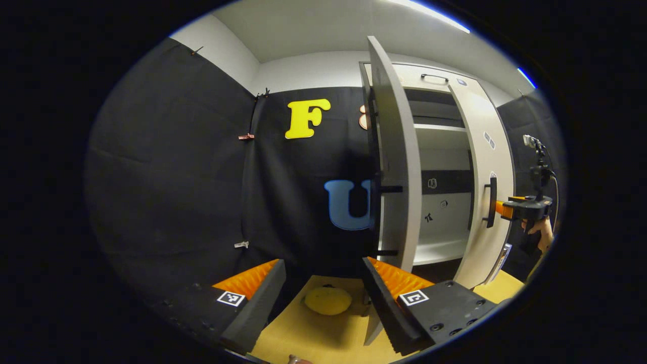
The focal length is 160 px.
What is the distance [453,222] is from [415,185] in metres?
0.696

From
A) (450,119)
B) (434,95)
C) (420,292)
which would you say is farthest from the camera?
(450,119)

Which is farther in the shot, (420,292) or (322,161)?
(322,161)

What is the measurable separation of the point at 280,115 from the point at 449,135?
3.133 feet

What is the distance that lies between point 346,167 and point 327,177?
13.0cm

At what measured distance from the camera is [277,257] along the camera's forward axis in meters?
0.919

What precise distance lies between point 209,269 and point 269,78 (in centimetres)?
154.5

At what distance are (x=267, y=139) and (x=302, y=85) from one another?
1.791 ft

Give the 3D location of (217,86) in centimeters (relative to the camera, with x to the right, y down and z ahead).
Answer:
(-56.5, -60.1, 56.9)

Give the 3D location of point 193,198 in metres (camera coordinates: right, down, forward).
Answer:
(-0.554, 0.066, 0.535)

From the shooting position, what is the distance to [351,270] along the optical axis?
937mm

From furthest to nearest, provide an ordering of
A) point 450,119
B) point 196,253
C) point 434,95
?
point 450,119 > point 196,253 > point 434,95

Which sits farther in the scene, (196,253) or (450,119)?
(450,119)

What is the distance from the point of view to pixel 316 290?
677 millimetres

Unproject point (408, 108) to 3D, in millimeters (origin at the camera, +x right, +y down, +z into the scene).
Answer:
(110, -111, 165)

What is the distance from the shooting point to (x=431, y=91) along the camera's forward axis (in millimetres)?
369

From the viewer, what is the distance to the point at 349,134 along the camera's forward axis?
36.46 inches

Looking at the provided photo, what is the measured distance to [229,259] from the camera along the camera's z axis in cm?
69.3

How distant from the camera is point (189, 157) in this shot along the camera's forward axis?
51.0 cm

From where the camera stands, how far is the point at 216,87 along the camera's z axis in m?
0.565

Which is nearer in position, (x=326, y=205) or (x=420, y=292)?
(x=420, y=292)

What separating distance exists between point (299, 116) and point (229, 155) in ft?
1.693

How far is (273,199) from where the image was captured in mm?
932
